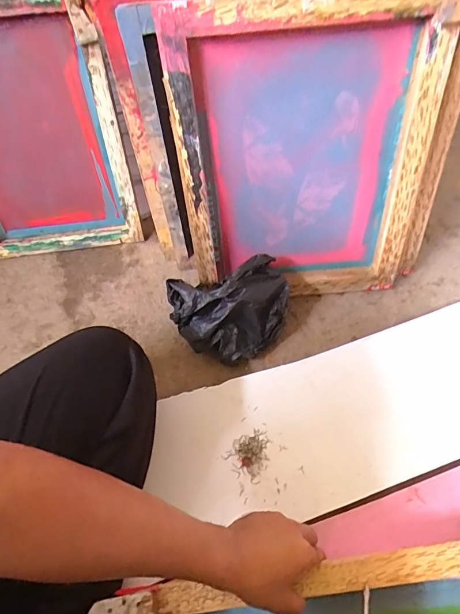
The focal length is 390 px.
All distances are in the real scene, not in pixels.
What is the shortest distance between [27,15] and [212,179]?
37.9 cm

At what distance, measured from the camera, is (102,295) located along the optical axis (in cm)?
80.4

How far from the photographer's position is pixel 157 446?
58.9 centimetres

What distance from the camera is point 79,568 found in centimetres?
32.4

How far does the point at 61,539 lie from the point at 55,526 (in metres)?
0.013

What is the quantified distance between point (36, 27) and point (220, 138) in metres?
0.363

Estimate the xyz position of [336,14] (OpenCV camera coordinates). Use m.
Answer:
(0.124, -0.340, 0.452)

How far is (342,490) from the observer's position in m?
0.544

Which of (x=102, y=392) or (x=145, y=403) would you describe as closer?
(x=102, y=392)

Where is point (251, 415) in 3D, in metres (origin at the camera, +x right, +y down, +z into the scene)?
(0.034, 0.173, 0.618)

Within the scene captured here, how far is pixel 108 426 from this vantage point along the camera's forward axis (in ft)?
1.572

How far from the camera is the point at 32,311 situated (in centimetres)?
77.7

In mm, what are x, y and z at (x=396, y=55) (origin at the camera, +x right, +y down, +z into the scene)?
(217, -328, 507)

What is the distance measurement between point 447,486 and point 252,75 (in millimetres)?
613

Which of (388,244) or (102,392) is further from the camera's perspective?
(388,244)

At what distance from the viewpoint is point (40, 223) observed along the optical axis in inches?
34.20

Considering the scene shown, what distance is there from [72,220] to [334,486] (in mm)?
739

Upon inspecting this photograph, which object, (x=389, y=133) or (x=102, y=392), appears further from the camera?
(x=389, y=133)

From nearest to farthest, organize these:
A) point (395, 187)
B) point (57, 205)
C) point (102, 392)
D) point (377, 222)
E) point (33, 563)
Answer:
point (33, 563)
point (102, 392)
point (395, 187)
point (377, 222)
point (57, 205)

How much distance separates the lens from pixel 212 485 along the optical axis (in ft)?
1.839

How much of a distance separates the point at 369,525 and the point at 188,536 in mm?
273

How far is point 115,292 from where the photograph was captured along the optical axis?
0.806 meters

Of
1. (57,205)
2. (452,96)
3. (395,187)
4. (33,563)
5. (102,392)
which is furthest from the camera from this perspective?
(57,205)
